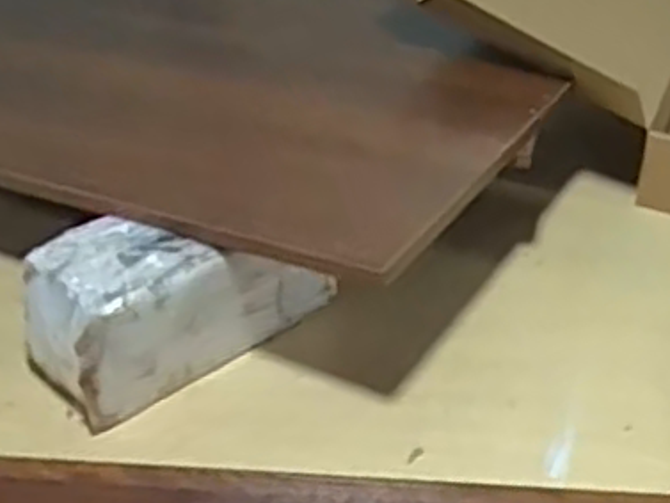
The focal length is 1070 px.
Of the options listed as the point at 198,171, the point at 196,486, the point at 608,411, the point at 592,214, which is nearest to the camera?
the point at 196,486

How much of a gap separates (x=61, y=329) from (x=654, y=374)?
1.441 ft

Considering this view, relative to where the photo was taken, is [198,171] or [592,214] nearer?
[198,171]

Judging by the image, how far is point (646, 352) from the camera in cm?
84.3

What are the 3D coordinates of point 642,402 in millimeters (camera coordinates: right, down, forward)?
(235, 117, 796)

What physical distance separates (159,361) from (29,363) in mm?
104

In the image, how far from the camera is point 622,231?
39.11 inches

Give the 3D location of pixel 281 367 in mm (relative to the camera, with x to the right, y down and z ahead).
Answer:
(-39, 90, 853)

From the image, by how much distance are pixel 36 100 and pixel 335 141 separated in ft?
0.81

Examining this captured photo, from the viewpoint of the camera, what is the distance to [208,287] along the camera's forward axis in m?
0.80

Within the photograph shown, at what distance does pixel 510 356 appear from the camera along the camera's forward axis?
0.85m

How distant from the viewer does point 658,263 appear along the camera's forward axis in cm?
95.7

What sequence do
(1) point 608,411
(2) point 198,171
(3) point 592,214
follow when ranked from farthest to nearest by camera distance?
(3) point 592,214
(2) point 198,171
(1) point 608,411

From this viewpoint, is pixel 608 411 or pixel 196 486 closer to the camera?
pixel 196 486

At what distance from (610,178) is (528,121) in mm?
195

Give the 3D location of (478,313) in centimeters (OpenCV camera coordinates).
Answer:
(12.1, 5.2, 89.3)

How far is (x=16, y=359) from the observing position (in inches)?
33.05

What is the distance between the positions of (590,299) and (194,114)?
0.37 metres

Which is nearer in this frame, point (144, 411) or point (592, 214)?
point (144, 411)

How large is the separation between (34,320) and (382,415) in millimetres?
249

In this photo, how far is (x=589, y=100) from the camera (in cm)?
96.8

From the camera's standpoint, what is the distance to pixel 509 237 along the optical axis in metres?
1.02

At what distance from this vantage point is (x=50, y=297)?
2.532 feet
